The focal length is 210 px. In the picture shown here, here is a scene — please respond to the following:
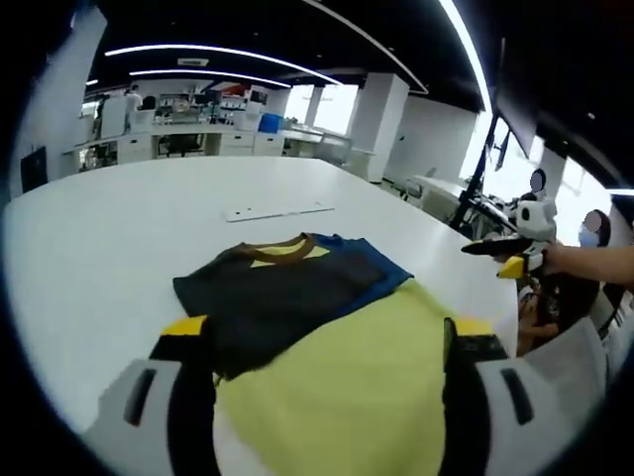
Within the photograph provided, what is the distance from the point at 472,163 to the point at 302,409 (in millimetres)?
5004

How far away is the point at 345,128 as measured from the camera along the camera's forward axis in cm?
523.7

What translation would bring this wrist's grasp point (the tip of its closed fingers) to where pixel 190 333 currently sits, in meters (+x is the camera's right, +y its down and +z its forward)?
(-0.066, 0.001, -0.044)

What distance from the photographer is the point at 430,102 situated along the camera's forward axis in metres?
3.911

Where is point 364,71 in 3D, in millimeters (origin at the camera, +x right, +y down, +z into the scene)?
(912, -3873, 3903)

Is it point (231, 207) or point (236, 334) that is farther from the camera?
point (231, 207)

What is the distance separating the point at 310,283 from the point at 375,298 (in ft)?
0.325

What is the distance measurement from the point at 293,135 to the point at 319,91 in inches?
169.49

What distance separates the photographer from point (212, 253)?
29.5 cm

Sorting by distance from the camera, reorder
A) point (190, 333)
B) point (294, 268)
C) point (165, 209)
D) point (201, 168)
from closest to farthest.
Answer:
point (190, 333)
point (294, 268)
point (165, 209)
point (201, 168)

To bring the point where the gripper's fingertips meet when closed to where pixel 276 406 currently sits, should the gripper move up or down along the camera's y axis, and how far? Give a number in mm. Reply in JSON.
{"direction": "down", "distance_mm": 103}

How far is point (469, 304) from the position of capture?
331mm

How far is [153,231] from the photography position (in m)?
0.287

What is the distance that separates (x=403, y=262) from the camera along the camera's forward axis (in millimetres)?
417

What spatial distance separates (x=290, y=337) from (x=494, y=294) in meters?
0.499

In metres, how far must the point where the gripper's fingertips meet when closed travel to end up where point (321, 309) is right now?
0.136

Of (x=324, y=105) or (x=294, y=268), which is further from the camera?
(x=324, y=105)

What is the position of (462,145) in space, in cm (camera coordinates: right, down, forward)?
(304.4, -194.8, 366.5)

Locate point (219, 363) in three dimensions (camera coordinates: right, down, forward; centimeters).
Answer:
(-10.2, 12.5, 15.1)

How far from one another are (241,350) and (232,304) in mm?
64

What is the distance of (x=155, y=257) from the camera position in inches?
9.51

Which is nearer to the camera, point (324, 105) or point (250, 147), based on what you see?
point (250, 147)

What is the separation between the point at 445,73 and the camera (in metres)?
2.680

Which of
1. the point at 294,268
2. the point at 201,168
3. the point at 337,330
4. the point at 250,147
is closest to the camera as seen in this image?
the point at 337,330

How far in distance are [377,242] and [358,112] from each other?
4.550m

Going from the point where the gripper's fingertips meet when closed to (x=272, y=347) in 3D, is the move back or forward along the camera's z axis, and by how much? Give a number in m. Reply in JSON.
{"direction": "forward", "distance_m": 0.063}

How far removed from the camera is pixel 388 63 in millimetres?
3135
